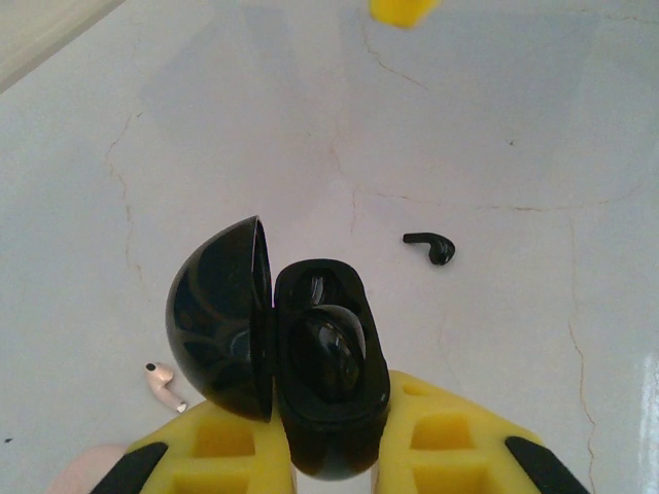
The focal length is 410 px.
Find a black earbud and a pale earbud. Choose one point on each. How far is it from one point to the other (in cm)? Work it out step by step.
Black earbud: pixel (443, 249), depth ≈ 23.4 cm
Pale earbud: pixel (159, 375), depth ≈ 21.5 cm
Difference across the image ≈ 17.0 cm
Depth difference = 23.4 - 21.5 = 1.9 cm
Distance = √(difference across the image² + depth difference²) = √(17.0² + 1.9²) = 17.1 cm
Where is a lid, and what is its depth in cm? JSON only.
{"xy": [220, 293], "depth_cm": 6.9}
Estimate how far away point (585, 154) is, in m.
0.268
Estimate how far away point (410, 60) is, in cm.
36.8
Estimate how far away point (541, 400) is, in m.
0.188
